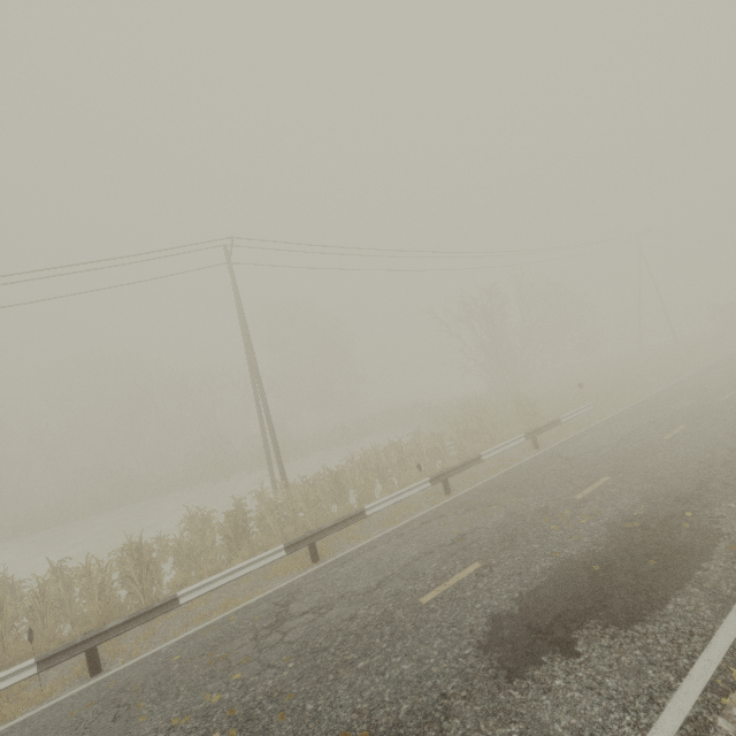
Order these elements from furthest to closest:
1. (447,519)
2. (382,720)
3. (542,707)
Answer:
(447,519), (382,720), (542,707)

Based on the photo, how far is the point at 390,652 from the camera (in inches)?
226

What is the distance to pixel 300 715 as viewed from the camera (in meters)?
5.02

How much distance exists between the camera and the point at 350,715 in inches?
190

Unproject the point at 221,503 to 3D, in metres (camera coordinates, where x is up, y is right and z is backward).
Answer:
(-8.34, -9.05, -22.70)

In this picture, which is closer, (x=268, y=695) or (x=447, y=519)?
(x=268, y=695)

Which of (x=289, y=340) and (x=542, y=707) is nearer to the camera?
(x=542, y=707)

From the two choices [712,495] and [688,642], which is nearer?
[688,642]

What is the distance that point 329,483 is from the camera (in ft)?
48.6

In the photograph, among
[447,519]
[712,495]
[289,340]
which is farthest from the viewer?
[289,340]

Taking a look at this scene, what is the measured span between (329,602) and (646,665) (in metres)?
5.37

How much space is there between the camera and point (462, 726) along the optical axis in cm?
435

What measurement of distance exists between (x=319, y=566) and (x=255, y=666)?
3.39m

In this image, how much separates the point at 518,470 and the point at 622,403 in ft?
35.7

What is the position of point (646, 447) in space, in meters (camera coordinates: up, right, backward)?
(-2.49, 8.68, -11.45)

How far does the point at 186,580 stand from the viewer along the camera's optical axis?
10672 millimetres

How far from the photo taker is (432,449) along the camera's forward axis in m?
18.1

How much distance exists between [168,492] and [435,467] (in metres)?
24.6

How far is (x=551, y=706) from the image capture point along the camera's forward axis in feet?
14.2

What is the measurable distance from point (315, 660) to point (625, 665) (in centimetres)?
443
